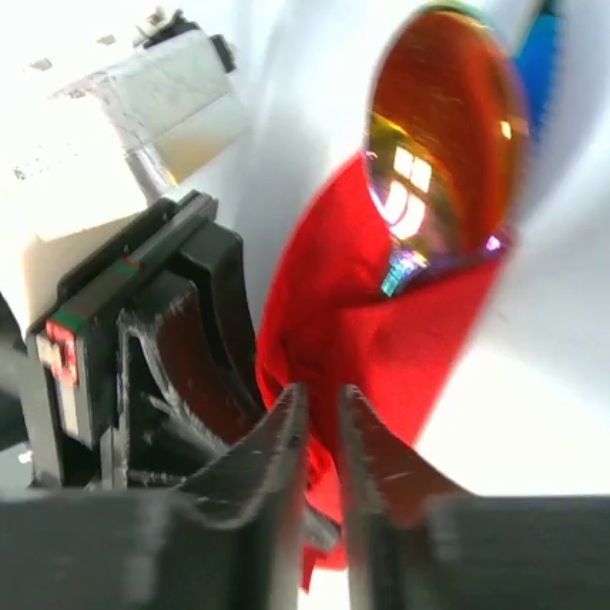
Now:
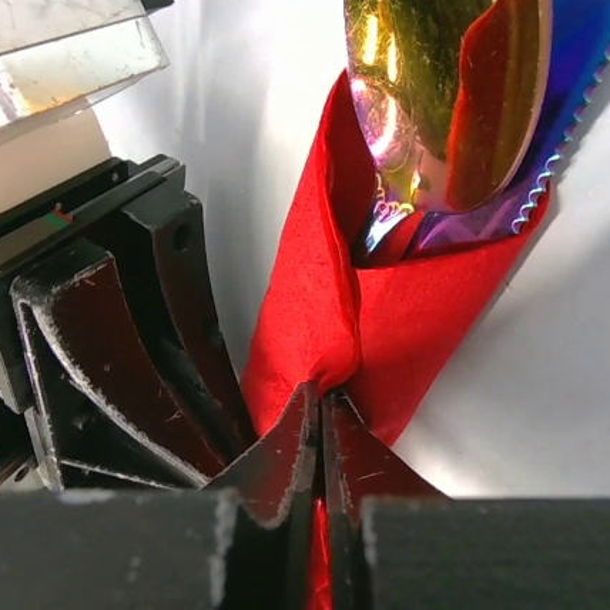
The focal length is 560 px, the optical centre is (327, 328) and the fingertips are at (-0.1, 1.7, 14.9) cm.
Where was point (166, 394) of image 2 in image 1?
[231, 402]
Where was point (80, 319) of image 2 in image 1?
[172, 343]
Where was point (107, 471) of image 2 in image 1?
[171, 476]
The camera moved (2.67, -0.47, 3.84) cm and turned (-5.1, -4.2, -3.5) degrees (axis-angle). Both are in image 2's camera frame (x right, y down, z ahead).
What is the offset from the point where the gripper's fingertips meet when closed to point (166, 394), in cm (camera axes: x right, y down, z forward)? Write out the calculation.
Same point in image 1: (231, 402)
Lens distortion: small
Without the rotation = (231, 402) rotated by (5.1, 4.2, 3.5) degrees = (271, 347)
Disparity in x = 271 - 166 = 105 px
Pixels from centre = 271 - 327 = -56 px
Depth = (focal length * move right - pixels from centre * move ahead) / disparity = (560 * 2.67 - (-56) * 3.84) / 105 = (1495.2 - (-215.04)) / 105 = 1710.24 / 105 = 16.3 cm
Right of the camera = (x - centre x) * depth / focal length = (166 - 327) * 16.3 / 560 = -4.7 cm
Down from the camera = (y - centre y) * depth / focal length = (394 - 328) * 16.3 / 560 = 1.9 cm
From the fingertips = (right, down, depth) - fingertips = (-4.7, 1.9, 16.3) - (-0.1, 1.7, 14.9) = (-4.6, 0.2, 1.4) cm
Between the fingers? maybe
